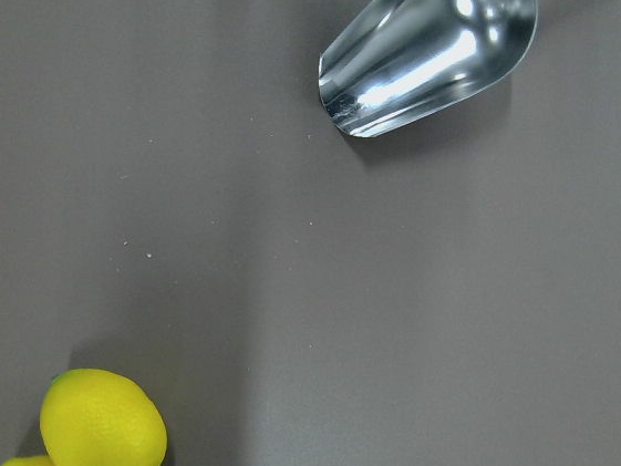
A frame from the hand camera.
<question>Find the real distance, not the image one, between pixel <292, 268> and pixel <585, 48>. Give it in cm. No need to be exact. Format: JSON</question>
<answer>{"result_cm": 26}</answer>
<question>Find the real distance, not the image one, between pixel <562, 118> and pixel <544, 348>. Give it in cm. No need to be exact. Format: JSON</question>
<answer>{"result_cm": 16}</answer>
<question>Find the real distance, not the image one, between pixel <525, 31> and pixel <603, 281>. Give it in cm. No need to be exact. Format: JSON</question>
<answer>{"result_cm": 18}</answer>
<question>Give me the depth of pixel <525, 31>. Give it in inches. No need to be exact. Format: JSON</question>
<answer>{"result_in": 13}</answer>
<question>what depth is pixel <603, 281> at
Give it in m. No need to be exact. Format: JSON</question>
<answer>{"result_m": 0.36}</answer>
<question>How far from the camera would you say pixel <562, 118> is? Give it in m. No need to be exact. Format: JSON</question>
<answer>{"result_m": 0.37}</answer>
